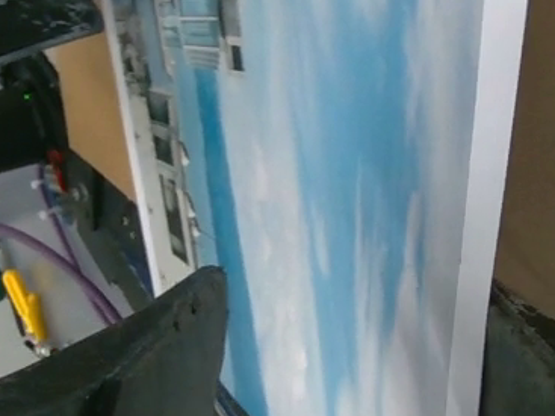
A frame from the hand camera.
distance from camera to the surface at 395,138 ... 17 cm
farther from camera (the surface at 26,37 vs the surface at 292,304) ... The surface at 26,37
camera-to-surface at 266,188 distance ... 23 cm
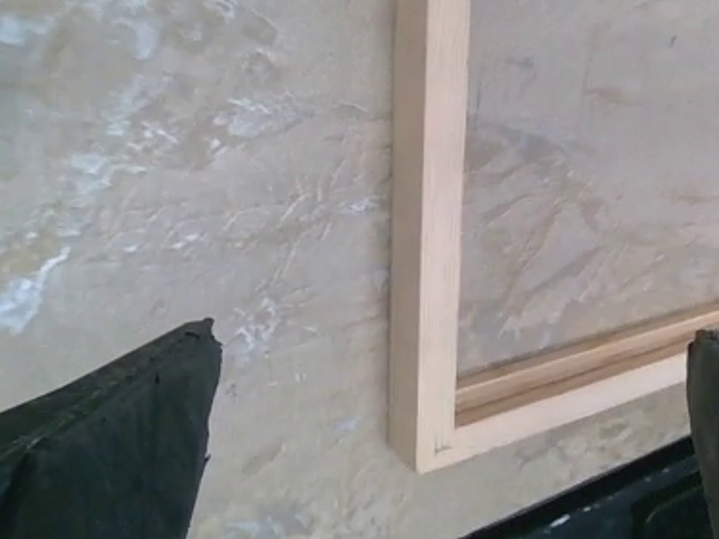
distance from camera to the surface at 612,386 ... 33 cm
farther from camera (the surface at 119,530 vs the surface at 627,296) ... The surface at 627,296
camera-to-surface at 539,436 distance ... 34 cm
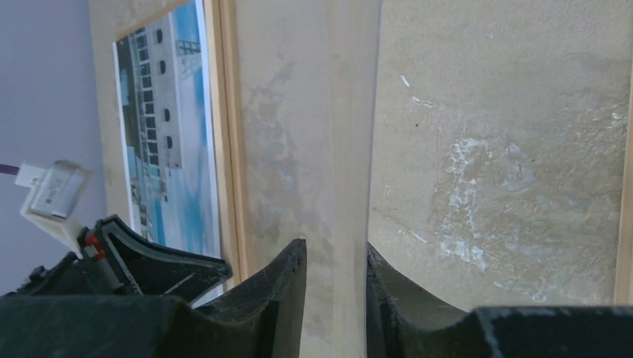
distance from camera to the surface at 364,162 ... 25 cm
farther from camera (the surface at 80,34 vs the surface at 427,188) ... The surface at 80,34
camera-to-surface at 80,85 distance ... 69 cm
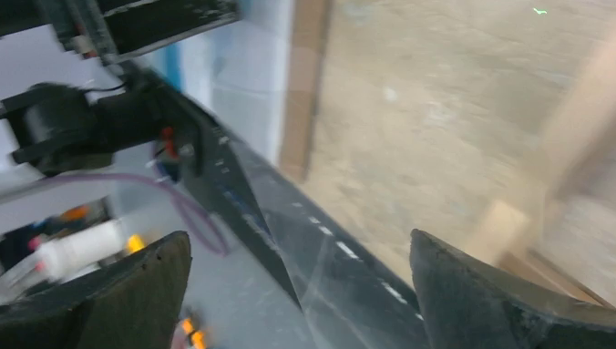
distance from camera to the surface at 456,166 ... 20 cm
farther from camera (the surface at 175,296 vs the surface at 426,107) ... The surface at 426,107
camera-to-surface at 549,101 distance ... 16 cm
